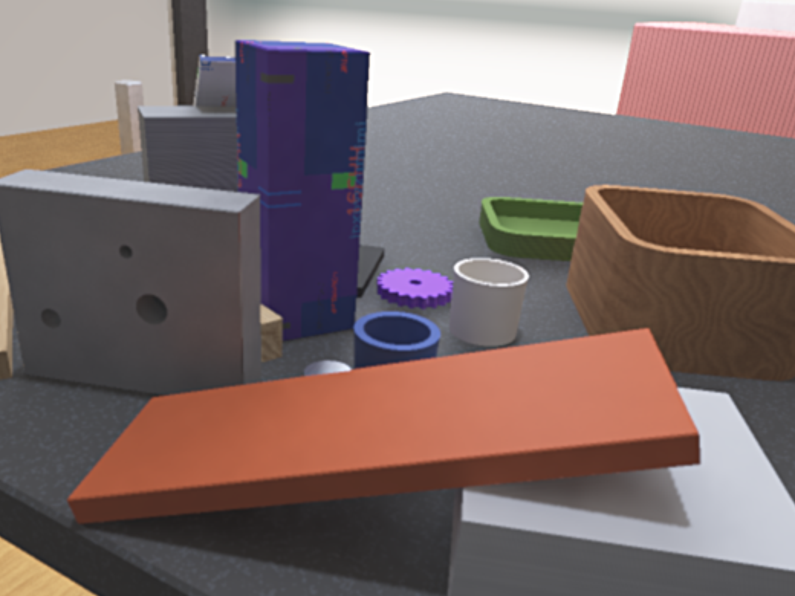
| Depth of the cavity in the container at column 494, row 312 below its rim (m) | 0.031 |
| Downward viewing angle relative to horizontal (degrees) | 23 |
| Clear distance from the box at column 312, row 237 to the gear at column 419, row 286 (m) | 0.034 |
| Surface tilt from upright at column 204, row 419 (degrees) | 73 |
